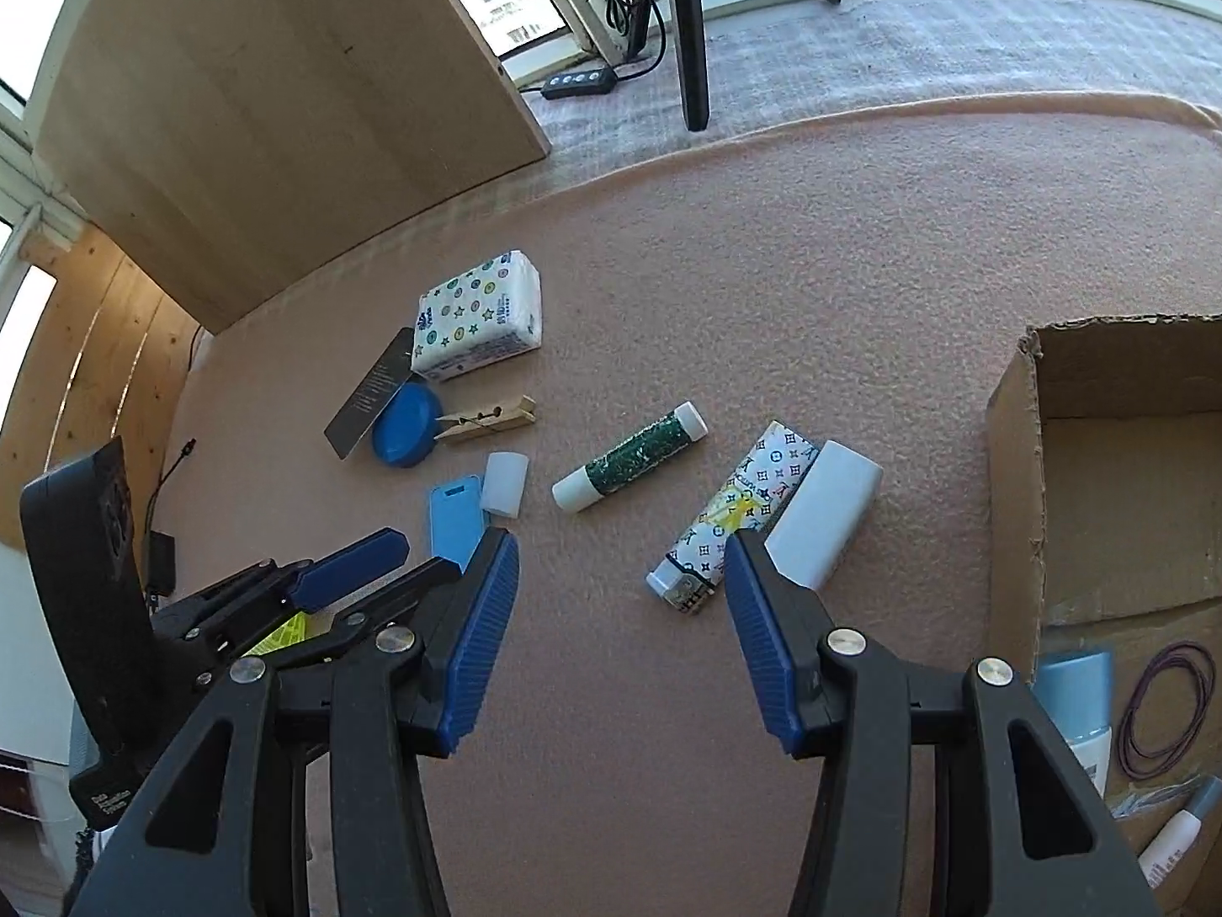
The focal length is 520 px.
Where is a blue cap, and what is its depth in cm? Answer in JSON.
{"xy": [403, 432], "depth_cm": 28.0}
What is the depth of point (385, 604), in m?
0.162
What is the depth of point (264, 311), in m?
0.484
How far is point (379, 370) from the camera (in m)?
0.318
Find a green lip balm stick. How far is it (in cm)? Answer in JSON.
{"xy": [679, 428], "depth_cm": 20.8}
